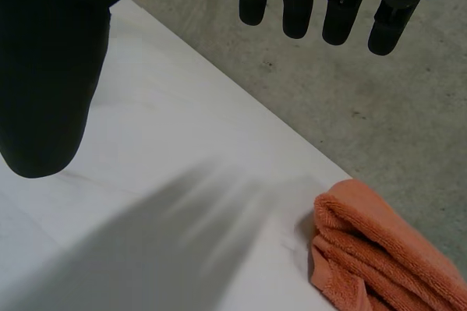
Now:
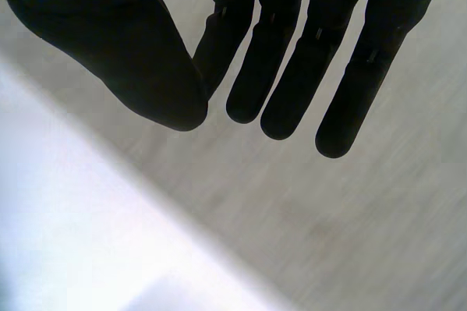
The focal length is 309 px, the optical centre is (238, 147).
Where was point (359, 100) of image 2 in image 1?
moved
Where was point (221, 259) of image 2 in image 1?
[273, 117]
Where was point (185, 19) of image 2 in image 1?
out of view
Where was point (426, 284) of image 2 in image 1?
[463, 134]
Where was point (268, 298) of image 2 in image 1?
[315, 150]
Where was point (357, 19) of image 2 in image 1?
out of view
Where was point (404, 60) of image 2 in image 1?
out of view
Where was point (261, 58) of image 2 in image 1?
moved
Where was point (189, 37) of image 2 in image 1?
out of view
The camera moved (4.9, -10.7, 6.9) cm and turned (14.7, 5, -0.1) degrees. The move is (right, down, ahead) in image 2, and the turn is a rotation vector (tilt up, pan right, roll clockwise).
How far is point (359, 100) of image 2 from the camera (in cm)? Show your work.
Match in image 1: it moved, so can't triangulate
Estimated depth: about 12.3 cm
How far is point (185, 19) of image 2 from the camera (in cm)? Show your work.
Match in image 1: out of view, so can't triangulate
Estimated depth: about 61.7 cm
